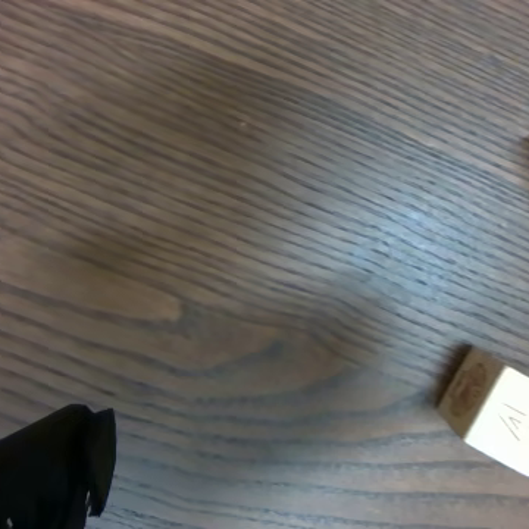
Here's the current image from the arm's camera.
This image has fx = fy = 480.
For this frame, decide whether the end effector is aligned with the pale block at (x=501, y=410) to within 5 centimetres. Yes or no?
no
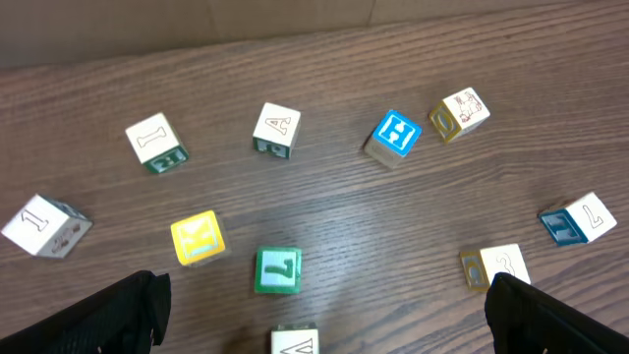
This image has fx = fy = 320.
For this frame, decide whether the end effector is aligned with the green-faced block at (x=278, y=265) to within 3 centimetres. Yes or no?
no
